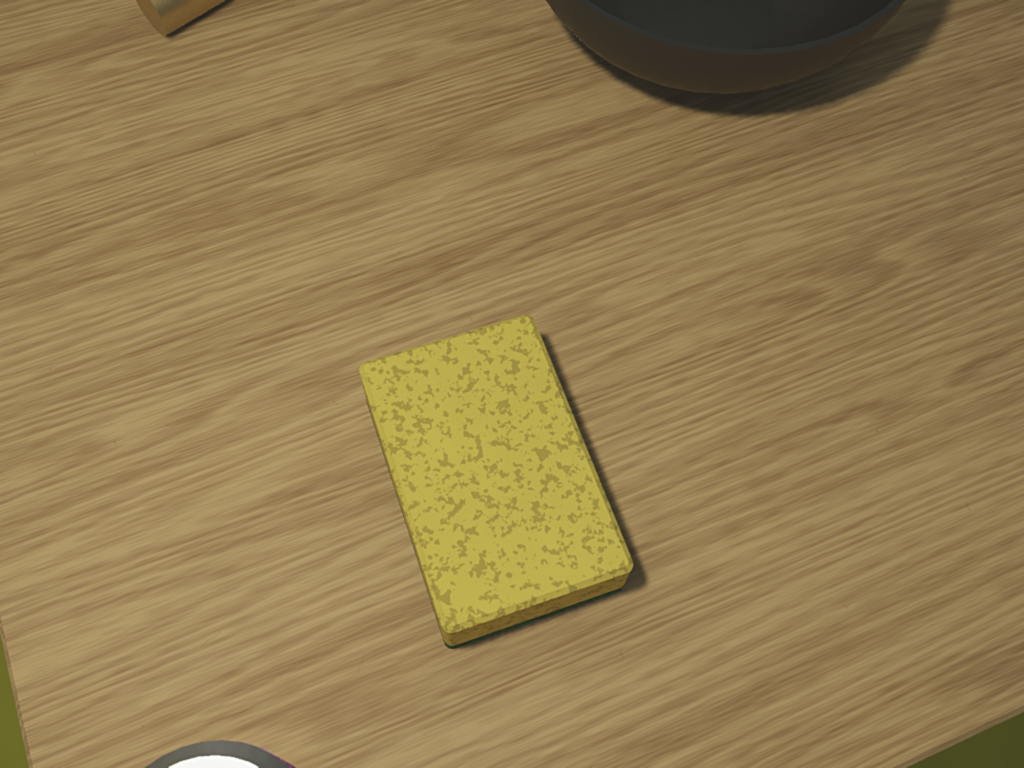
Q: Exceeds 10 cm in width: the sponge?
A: No.
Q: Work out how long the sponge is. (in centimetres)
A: 11.1 cm or so.
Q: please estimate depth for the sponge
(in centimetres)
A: Its depth is about 38.1 cm.
